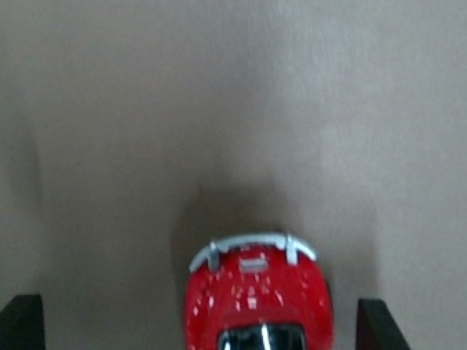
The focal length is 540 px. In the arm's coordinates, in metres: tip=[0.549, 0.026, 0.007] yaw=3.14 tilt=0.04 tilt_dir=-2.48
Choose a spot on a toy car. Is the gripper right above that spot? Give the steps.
Toy car: at (259, 345)
Going straight down, the gripper lands at: (205, 311)
Offset right in the picture ~ 0.015 m
Offset up in the picture ~ 0.003 m
Picture right, in the arm's axes = (cos(yaw), sin(yaw)) = (cos(3.14), sin(3.14)) = (-1.000, 0.002)
Picture up, in the arm's axes = (-sin(yaw), cos(yaw)) = (-0.002, -1.000)
Move = offset right * picture right + offset up * picture up = 0.015 * (-1.000, 0.002) + 0.003 * (-0.002, -1.000) = (-0.015, -0.003) m
New position = tip + move = (0.549, 0.026) + (-0.015, -0.003) = (0.534, 0.023) m
Distance to move = sqrt((-0.015)**2 + (-0.003)**2) = 0.015 m
Lined up (within 0.02 m)? 0.015 < 0.02, so yes
